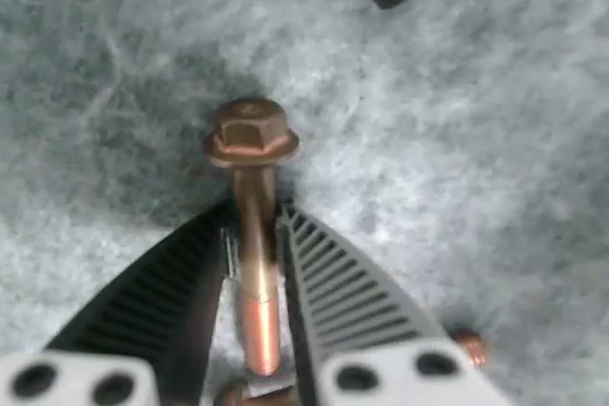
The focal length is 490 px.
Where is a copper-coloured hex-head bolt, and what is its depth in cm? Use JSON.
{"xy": [472, 343], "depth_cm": 12.8}
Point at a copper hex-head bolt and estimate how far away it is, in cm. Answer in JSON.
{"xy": [251, 138], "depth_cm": 10.2}
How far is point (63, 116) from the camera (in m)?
0.11
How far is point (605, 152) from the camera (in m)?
0.11
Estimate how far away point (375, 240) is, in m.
0.12
